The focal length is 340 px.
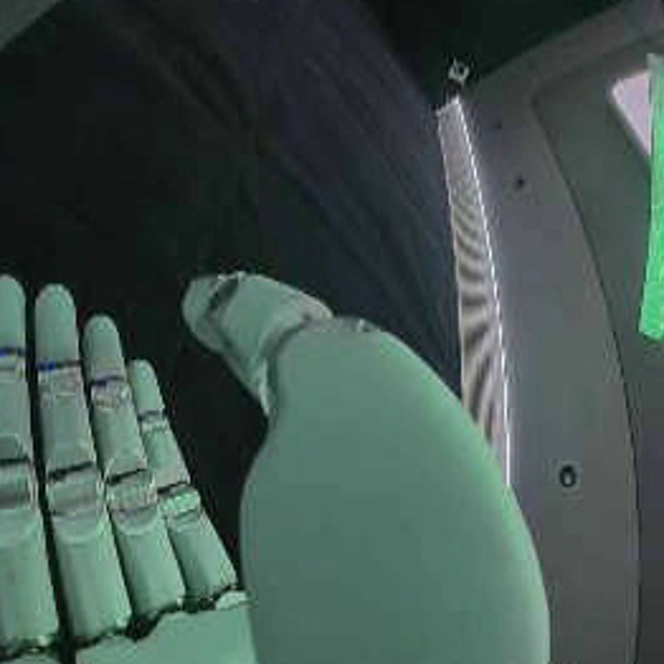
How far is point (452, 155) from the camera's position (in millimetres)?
2183

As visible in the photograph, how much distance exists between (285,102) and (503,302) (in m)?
1.378

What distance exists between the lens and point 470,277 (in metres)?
1.827

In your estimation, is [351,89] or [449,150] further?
[449,150]

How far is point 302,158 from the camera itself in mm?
961

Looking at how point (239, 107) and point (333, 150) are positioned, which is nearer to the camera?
point (239, 107)

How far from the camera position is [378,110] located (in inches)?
59.90

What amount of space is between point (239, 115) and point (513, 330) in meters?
1.517

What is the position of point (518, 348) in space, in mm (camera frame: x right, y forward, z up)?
(949, 1653, -36)

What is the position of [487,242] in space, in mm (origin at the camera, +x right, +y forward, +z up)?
(910, 1933, 432)

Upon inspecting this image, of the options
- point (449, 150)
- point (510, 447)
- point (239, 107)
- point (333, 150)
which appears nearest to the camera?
point (239, 107)

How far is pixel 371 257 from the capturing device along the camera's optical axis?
1.134 meters

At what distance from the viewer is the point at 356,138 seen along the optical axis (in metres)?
1.260

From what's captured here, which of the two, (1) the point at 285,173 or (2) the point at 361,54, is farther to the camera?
(2) the point at 361,54

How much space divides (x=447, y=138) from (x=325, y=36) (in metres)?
1.248

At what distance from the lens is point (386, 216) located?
4.260 ft

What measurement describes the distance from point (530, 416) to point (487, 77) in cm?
196.3

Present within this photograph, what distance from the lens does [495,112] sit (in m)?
2.144

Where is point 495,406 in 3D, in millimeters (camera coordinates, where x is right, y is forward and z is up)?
(790, 1563, -256)

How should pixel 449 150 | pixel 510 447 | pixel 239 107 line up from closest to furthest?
pixel 239 107 < pixel 510 447 < pixel 449 150

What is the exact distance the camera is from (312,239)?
0.908 metres

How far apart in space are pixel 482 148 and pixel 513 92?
44.3 cm

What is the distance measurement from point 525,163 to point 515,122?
0.297 m
